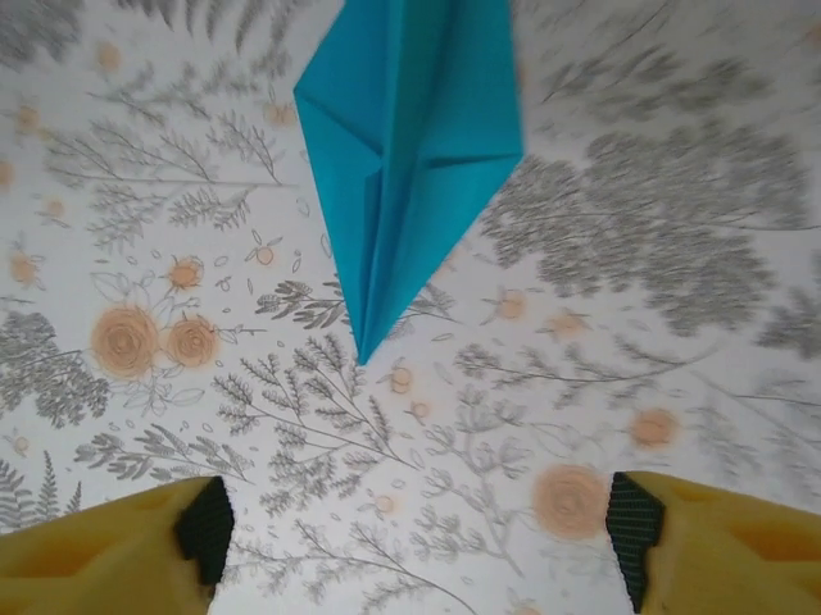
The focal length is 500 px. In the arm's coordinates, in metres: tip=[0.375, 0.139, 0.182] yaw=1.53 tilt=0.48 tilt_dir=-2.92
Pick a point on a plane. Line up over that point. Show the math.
Plane: at (411, 141)
Going straight down, the gripper lands at: (460, 381)
Offset right in the image ≈ -0.021 m
Offset up in the image ≈ 0.122 m
Image right, in the arm's axes = (cos(yaw), sin(yaw)) = (cos(1.53), sin(1.53)) = (0.041, 0.999)
Image up, in the arm's axes = (-sin(yaw), cos(yaw)) = (-0.999, 0.041)
Move = offset right × image right + offset up × image up = -0.021 × (0.041, 0.999) + 0.122 × (-0.999, 0.041) = (-0.123, -0.016) m
New position = tip + move = (0.375, 0.139) + (-0.123, -0.016) = (0.252, 0.123) m
Length of the move = √((-0.123)² + (-0.016)²) = 0.124 m
Lined up before the move (within 0.02 m)? 0.124 ≥ 0.02, so no
